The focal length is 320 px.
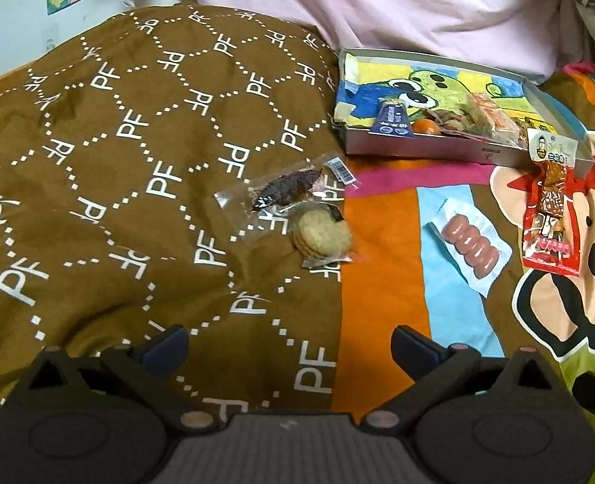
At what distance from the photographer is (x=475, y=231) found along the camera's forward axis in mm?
263

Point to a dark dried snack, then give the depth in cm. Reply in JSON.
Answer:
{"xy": [287, 194], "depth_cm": 29.0}

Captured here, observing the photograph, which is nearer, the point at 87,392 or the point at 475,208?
the point at 87,392

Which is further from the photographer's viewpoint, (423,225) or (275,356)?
(423,225)

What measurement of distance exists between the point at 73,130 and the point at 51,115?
28mm

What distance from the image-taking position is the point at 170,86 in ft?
0.912

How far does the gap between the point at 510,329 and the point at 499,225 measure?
11.8 cm

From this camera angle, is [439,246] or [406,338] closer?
[406,338]

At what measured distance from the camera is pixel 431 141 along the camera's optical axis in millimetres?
302

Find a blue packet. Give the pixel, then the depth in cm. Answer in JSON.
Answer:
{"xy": [392, 120], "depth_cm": 30.4}

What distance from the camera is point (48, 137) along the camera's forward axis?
0.667 feet

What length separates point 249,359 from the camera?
185mm

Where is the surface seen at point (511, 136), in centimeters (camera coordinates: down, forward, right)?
(-11.8, 27.7, 23.7)

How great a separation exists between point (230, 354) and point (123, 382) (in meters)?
0.121

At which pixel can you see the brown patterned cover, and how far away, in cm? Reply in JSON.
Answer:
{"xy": [96, 194], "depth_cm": 21.7}

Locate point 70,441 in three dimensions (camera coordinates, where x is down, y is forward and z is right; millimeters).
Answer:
(38, 39, -43)

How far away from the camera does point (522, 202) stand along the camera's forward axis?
287 millimetres

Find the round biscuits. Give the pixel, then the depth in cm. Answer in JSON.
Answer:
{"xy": [322, 233], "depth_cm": 26.0}

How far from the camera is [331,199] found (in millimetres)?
314

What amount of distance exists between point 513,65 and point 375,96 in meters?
0.326

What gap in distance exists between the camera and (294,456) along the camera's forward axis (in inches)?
1.87
